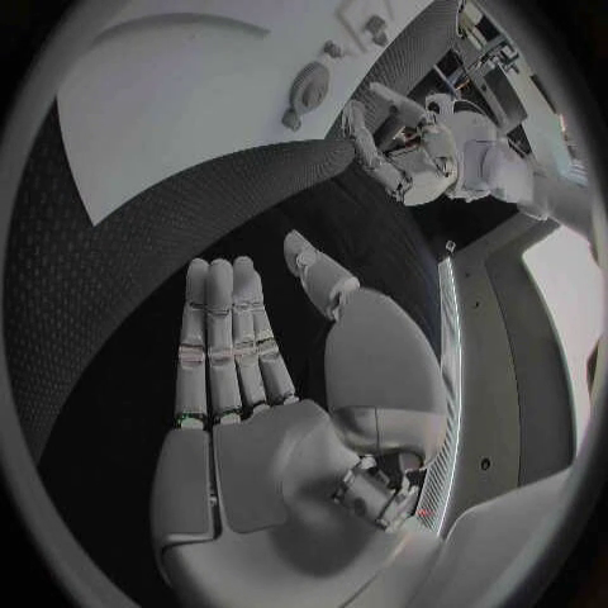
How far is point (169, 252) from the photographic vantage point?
0.613 ft

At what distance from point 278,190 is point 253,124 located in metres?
0.201

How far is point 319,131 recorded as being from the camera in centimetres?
26.3

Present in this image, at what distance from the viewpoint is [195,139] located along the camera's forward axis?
0.350 ft

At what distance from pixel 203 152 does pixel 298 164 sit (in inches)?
9.71

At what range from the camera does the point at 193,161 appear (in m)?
0.122

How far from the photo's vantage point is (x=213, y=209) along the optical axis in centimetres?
21.1

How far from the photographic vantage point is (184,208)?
0.527 ft

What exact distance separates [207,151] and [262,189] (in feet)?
0.554

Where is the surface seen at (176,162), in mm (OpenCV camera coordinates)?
(-108, -99, 107)

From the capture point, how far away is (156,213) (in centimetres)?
12.9

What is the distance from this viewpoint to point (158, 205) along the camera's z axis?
4.94 inches

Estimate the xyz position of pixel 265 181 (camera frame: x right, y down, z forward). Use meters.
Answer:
(-0.061, -0.175, 0.273)

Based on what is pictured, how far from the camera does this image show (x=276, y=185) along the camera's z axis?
0.322 m

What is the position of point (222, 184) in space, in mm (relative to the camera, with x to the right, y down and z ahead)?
(-100, -124, 188)

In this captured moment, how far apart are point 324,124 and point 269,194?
160 millimetres

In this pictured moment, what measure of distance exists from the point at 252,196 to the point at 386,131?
153.0 cm

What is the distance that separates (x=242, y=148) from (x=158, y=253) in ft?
0.486
